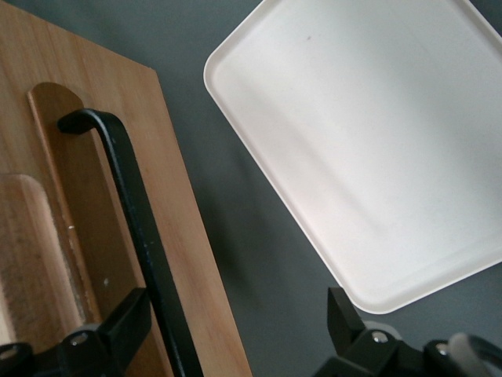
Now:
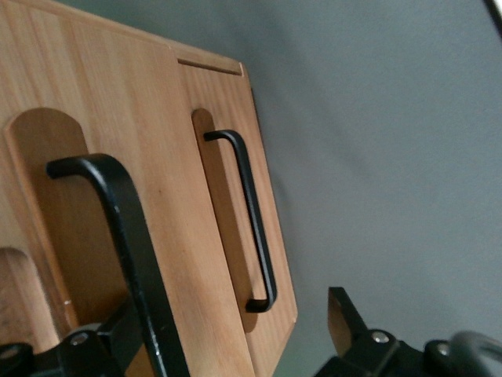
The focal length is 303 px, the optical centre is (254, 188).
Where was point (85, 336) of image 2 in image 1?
on the gripper
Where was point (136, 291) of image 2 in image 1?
on the gripper
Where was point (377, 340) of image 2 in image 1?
on the gripper
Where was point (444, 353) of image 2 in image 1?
on the gripper
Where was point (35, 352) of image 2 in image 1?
on the gripper
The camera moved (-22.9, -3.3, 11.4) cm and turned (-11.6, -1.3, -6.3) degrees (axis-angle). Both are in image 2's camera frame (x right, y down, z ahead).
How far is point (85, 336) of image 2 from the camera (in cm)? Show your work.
Same point in image 1: it moves with the camera, so can't triangulate
Depth ≈ 9.7 cm
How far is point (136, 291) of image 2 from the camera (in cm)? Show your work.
Same point in image 1: it moves with the camera, so can't triangulate
Depth ≈ 11.7 cm
